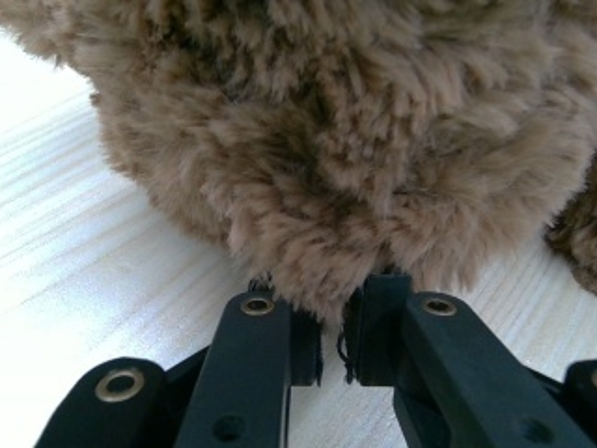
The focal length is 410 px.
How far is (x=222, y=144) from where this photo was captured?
74 mm

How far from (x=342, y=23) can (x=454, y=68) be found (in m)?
0.019

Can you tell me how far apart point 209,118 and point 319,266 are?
1.34 inches

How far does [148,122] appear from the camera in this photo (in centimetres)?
8.1

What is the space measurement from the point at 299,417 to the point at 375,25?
9.8 cm

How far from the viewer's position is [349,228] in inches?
3.01

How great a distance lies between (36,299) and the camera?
12.2cm

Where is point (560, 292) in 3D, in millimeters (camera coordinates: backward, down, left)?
(-147, 24, -94)

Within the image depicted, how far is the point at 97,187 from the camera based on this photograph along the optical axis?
153mm

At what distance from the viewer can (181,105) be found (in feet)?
0.240

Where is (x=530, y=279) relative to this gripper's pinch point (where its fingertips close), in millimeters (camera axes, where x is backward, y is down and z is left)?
(-36, 13, -78)

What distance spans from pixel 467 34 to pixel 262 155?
0.039 meters

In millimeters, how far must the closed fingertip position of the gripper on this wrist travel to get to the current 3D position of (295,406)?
44

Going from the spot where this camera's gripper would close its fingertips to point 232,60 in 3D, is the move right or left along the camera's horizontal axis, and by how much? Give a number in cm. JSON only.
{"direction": "left", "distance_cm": 1.8}

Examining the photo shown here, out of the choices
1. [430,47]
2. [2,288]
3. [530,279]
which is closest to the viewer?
[430,47]

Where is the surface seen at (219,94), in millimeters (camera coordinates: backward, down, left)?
(-72, -23, 14)

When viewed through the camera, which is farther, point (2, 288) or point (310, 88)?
point (2, 288)

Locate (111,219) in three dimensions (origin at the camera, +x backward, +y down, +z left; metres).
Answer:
(-0.144, -0.002, 0.068)

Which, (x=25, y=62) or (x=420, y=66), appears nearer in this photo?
(x=420, y=66)

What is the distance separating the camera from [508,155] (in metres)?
0.077

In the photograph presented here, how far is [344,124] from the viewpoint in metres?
0.067

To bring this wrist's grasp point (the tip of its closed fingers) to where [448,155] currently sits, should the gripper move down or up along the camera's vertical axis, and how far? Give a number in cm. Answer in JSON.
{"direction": "up", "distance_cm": 2.0}

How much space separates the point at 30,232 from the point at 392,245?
4.95 inches

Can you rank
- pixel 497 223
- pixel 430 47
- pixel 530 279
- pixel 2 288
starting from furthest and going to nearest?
pixel 530 279, pixel 2 288, pixel 497 223, pixel 430 47

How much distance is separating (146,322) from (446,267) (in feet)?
0.284

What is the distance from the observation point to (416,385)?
71mm
